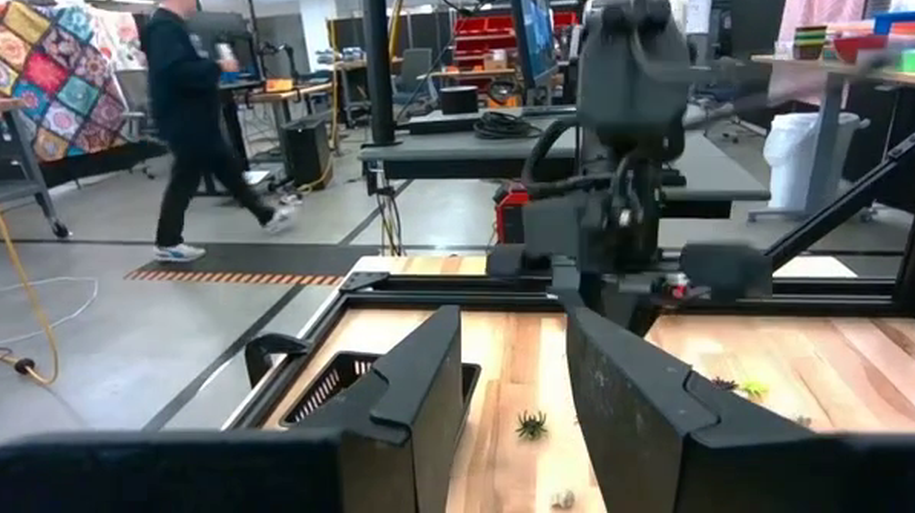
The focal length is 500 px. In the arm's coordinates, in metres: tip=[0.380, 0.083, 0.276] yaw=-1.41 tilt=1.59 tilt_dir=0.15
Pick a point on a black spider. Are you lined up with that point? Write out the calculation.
Black spider: at (532, 421)
Spot straight below the gripper: below the picture
Offset right in the picture ≈ 0.032 m
Offset up in the picture ≈ 0.293 m
Picture right, in the arm's axes = (cos(yaw), sin(yaw)) = (cos(-1.41), sin(-1.41)) = (0.160, -0.987)
Picture up, in the arm's axes = (-sin(yaw), cos(yaw)) = (0.987, 0.160)
Move = offset right · picture right + offset up · picture up = 0.032 · (0.160, -0.987) + 0.293 · (0.987, 0.160) = (0.294, 0.015) m
Goal = tip + move = (0.380, 0.083) + (0.294, 0.015) = (0.674, 0.098) m
Distance to move = √(0.294² + 0.015²) = 0.294 m
Lined up (within 0.02 m)? 0.294 ≥ 0.02, so no
